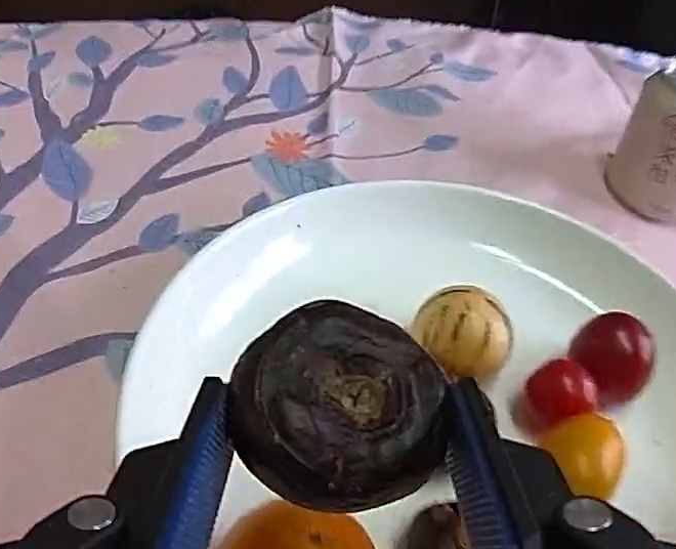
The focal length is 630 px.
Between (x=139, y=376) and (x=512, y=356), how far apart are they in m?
0.156

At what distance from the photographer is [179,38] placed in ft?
1.400

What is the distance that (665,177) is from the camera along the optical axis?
345 mm

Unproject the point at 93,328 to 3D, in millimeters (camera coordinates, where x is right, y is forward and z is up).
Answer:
(-101, 247, -23)

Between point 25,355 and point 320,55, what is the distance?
30.2 cm

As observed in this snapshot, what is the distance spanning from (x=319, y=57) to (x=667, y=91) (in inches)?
9.46

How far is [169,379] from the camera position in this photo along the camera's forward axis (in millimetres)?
208

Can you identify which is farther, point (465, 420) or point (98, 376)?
point (98, 376)

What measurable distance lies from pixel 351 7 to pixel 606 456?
0.960 m

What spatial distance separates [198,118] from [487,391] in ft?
0.759

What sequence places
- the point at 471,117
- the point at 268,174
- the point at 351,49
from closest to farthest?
the point at 268,174 → the point at 471,117 → the point at 351,49

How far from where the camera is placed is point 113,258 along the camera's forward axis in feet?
0.903

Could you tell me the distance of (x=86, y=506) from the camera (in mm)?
79

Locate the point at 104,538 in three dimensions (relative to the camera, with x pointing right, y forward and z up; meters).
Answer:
(-0.031, 0.074, -0.035)

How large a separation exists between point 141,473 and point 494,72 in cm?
44.4

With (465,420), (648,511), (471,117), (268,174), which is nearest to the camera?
(465,420)

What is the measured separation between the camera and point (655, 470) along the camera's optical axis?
231 millimetres

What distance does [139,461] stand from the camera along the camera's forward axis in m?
0.094

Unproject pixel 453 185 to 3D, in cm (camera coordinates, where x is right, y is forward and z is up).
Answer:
(5.6, 30.0, 4.3)

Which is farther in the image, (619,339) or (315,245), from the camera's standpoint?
(315,245)

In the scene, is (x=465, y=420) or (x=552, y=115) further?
(x=552, y=115)

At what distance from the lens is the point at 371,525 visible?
0.204 metres

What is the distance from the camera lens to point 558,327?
27.9 cm
